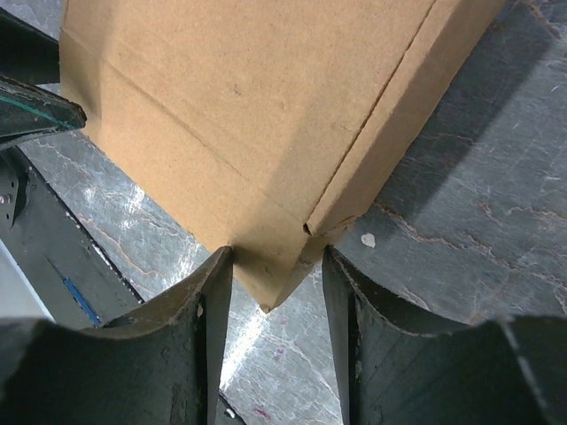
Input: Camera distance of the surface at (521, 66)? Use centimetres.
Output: 12.0 centimetres.
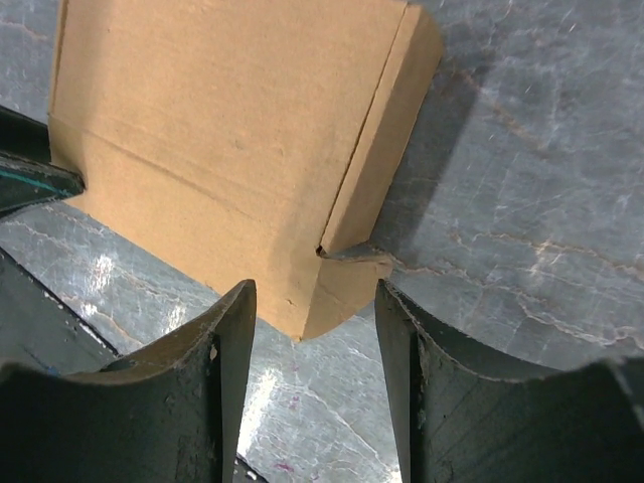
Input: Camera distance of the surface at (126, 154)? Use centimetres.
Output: 18.9 centimetres.
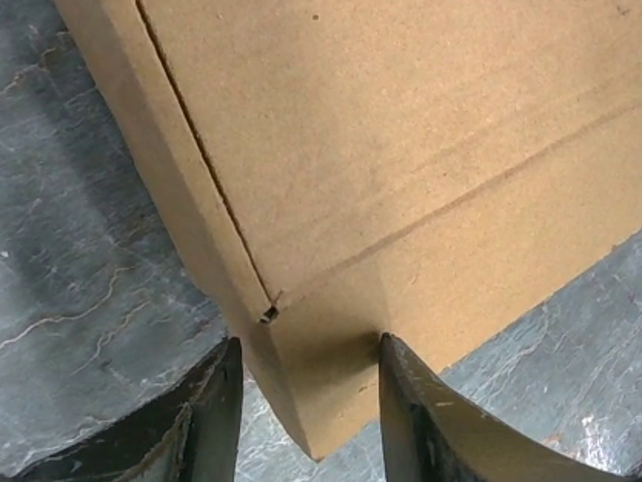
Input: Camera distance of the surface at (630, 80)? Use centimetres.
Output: 17.0 centimetres.
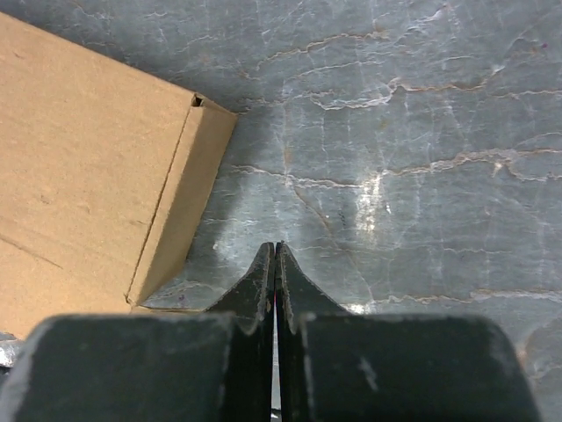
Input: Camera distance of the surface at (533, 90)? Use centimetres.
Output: 15.9 centimetres.
